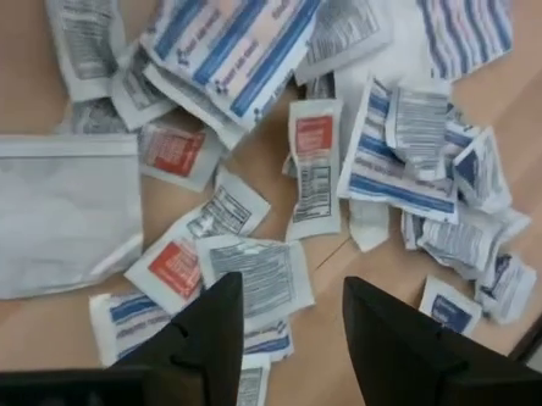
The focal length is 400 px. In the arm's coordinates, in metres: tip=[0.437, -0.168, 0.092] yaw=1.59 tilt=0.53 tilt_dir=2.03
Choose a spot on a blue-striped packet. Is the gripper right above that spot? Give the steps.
Blue-striped packet: at (469, 28)
Where the gripper would land: (210, 249)
Gap right in the image ≈ 0.144 m
Gap up in the image ≈ 0.108 m
Image right, in the arm's axes = (cos(yaw), sin(yaw)) = (cos(1.59), sin(1.59)) = (-0.019, 1.000)
Image up, in the arm's axes = (-sin(yaw), cos(yaw)) = (-1.000, -0.019)
Move = gap right · image right + gap up · image up = 0.144 · (-0.019, 1.000) + 0.108 · (-1.000, -0.019) = (-0.111, 0.142) m
Target = tip + move = (0.437, -0.168) + (-0.111, 0.142) = (0.326, -0.026) m
Length of the move = √((-0.111)² + 0.142²) = 0.180 m
Lined up (within 0.02 m)? 0.180 ≥ 0.02, so no
